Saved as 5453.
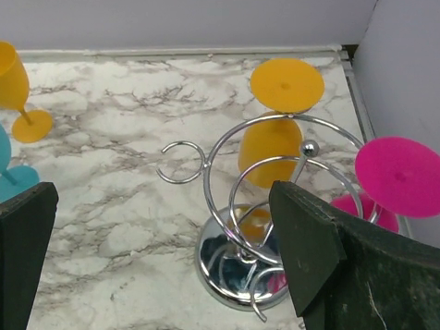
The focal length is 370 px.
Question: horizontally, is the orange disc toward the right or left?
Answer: right

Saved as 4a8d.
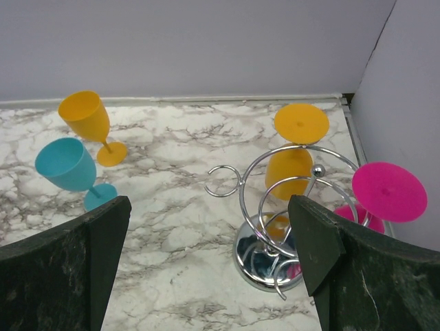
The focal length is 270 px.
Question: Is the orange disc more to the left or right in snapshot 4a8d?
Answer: right

